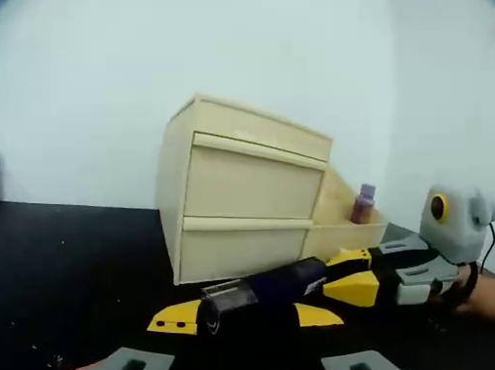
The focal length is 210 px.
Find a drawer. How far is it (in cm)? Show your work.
Position in the image: (239, 179)
Edge pixels: (251, 217), (260, 145)
Apparent span = sqrt((260 - 251)**2 + (217 - 145)**2) = 73 px
Physical span ~ 5.7 cm
Distance from the camera = focal length * physical span / apparent span = 210 * 5.7 / 73 = 16.4 cm
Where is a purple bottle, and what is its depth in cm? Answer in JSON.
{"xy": [365, 201], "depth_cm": 31.5}
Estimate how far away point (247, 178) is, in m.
0.15
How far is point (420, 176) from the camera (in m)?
0.54
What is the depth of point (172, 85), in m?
0.28
